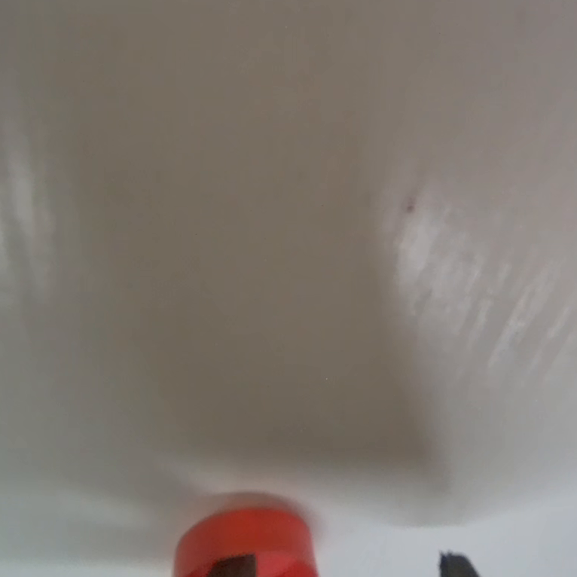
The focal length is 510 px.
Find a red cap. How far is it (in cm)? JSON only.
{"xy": [251, 530], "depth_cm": 8.6}
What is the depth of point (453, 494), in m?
0.098
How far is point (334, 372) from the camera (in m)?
0.074
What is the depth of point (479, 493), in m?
0.099
